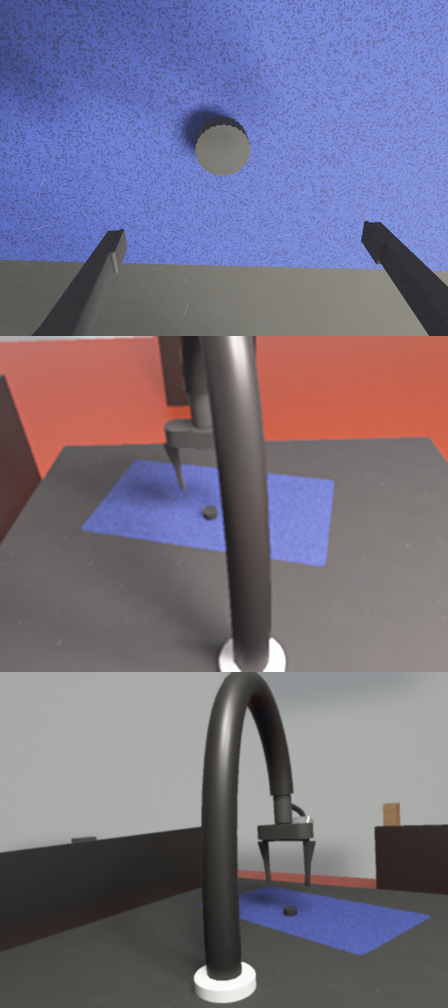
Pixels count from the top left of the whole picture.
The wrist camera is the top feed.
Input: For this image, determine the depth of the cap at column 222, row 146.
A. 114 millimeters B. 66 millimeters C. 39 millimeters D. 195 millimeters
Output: D
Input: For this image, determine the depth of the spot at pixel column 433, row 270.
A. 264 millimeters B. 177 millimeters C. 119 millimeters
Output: A
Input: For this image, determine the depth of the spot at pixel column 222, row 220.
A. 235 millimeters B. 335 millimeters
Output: A
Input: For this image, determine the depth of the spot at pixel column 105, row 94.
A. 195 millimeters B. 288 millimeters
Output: A
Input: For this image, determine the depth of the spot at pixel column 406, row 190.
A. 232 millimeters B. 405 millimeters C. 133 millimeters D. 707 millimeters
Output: A
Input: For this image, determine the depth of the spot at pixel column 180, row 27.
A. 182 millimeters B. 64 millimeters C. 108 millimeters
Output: A
